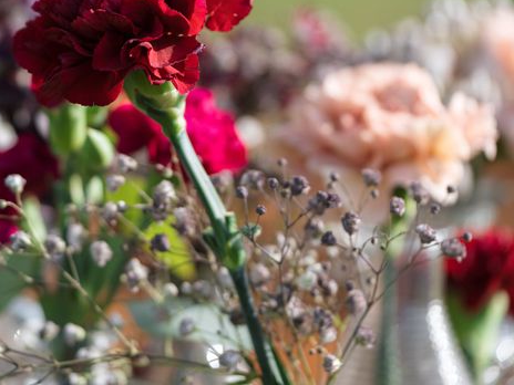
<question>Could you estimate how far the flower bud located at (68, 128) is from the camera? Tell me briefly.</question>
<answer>Approximately 51.2 centimetres.</answer>
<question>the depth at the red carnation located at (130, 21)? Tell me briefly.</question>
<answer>The camera is 38.5 centimetres from the red carnation located at (130, 21).</answer>
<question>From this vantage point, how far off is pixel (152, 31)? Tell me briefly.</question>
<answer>38.8 centimetres, roughly.</answer>
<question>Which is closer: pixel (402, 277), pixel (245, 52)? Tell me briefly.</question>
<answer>The nearer one is pixel (402, 277).</answer>
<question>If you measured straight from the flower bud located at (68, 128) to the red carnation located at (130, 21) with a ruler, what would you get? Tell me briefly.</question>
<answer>About 13.2 centimetres.</answer>
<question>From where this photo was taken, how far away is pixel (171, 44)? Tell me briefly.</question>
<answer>About 38.9 centimetres from the camera.</answer>
